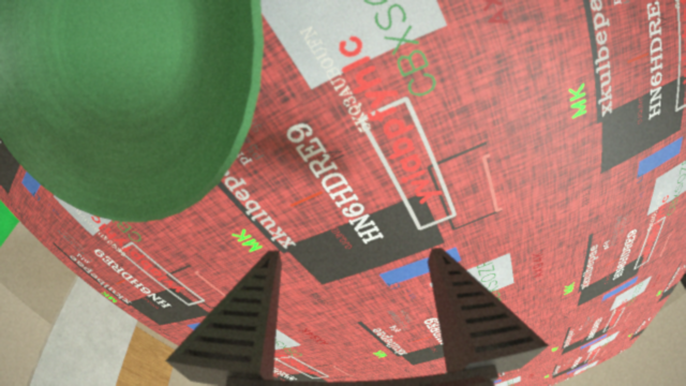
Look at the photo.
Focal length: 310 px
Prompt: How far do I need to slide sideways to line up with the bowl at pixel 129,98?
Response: The left/right displacement of the bowl at pixel 129,98 relative to the tool tip is 11.4 cm left.

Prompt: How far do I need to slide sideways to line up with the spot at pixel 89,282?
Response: The left/right displacement of the spot at pixel 89,282 relative to the tool tip is 27.6 cm left.

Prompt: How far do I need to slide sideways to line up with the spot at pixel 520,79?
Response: The left/right displacement of the spot at pixel 520,79 relative to the tool tip is 8.3 cm right.

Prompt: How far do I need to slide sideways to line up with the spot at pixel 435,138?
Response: The left/right displacement of the spot at pixel 435,138 relative to the tool tip is 4.3 cm right.

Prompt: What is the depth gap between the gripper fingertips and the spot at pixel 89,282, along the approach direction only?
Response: The forward distance from the fingertips along the approach axis to the spot at pixel 89,282 is 5.2 cm.

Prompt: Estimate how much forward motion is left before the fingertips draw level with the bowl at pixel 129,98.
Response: The axial distance from the jaws to the bowl at pixel 129,98 is 4.9 cm.

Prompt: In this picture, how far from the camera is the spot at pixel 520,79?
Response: The spot at pixel 520,79 appears at a camera distance of 13.0 cm.

